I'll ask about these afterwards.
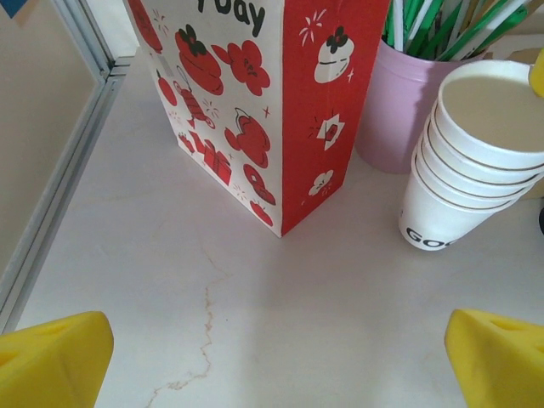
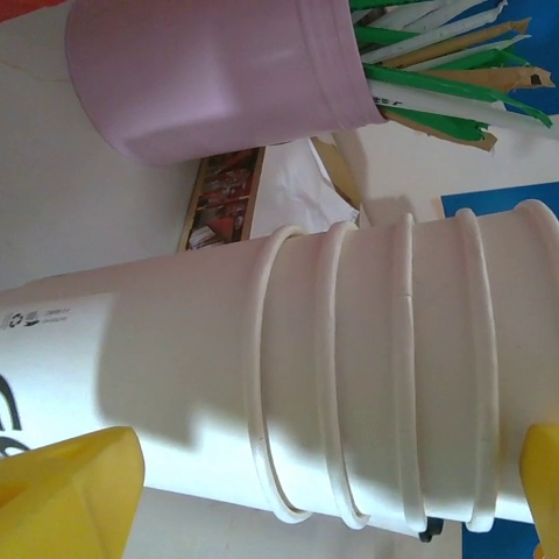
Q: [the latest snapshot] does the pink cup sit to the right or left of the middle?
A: Left.
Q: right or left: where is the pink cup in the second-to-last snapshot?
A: Right.
